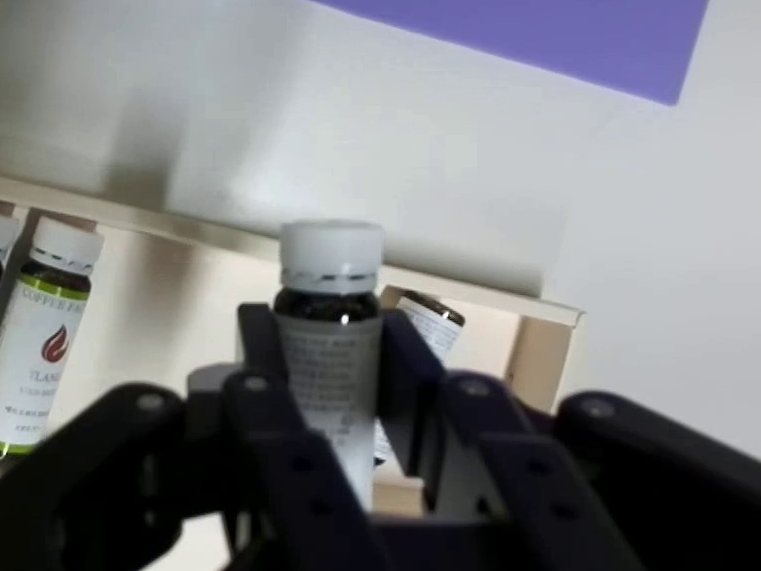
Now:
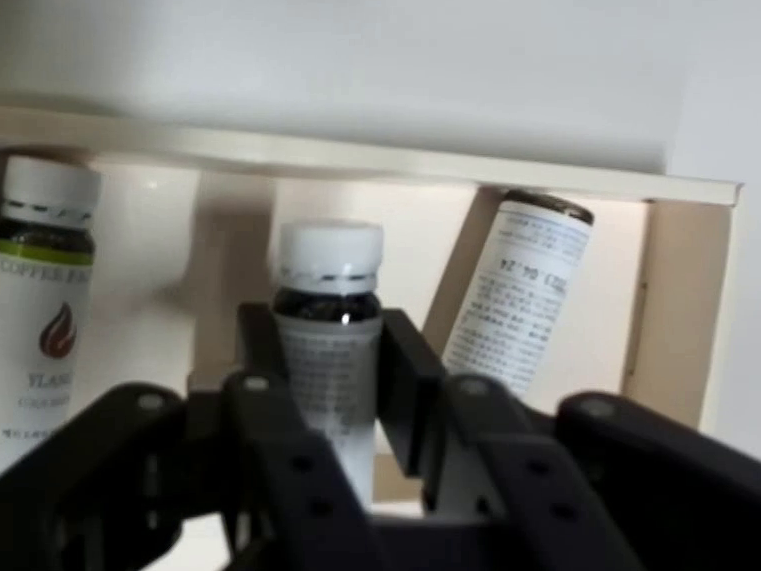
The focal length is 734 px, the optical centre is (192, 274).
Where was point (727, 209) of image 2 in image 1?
[569, 329]
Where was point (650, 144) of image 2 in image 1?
[531, 268]
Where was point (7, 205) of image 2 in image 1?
[34, 251]
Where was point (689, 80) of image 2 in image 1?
[569, 224]
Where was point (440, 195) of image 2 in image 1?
hidden
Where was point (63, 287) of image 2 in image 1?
[64, 313]
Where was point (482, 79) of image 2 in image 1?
[403, 202]
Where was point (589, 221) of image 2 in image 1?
[460, 323]
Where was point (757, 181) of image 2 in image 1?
[616, 308]
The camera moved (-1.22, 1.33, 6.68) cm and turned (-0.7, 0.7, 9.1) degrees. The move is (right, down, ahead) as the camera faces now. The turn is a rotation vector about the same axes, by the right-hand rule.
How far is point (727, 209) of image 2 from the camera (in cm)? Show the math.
Match in image 1: (569, 329)
Lens distortion: small
Without the rotation = (569, 329) rotated by (0.7, -0.7, -9.1) degrees = (561, 261)
Parallax in x = 561 - 727 = -166 px
Pixels from centre = 561 - 192 = 369 px
Depth = (focal length * move right - pixels from centre * move ahead) / parallax = (734 * (-1.22) - 369 * 6.68) / (-166) = (-895.48 - 2464.92) / (-166) = -3360.4 / (-166) = 20.2 cm
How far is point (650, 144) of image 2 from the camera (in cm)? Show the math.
Match in image 1: (531, 268)
Lens distortion: small
Without the rotation = (531, 268) rotated by (0.7, -0.7, -9.1) degrees = (515, 207)
Parallax in x = 515 - 650 = -135 px
Pixels from centre = 515 - 192 = 323 px
Depth = (focal length * move right - pixels from centre * move ahead) / parallax = (734 * (-1.22) - 323 * 6.68) / (-135) = (-895.48 - 2157.64) / (-135) = -3053.12 / (-135) = 22.6 cm
